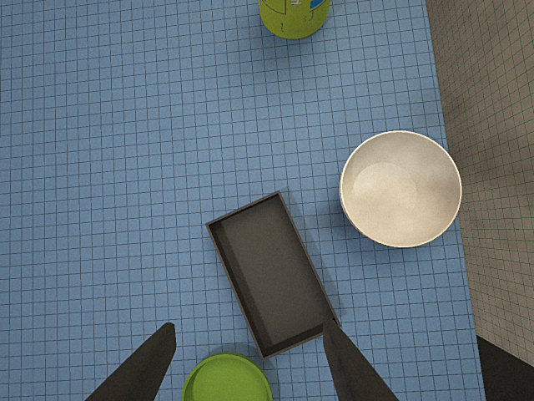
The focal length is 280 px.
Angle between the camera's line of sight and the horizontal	83°
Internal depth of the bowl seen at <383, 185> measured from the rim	3.9 cm
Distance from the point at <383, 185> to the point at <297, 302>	14.2 cm
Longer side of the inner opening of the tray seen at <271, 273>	13.0 cm
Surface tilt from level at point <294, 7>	90°
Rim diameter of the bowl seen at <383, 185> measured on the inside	9.7 cm
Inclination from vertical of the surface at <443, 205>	18°
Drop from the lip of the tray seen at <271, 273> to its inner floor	1.9 cm
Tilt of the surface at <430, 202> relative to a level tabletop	52°
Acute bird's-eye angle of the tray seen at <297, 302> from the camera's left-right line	66°
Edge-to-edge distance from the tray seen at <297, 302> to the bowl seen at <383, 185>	4.5 cm
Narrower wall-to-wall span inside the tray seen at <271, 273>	7.3 cm
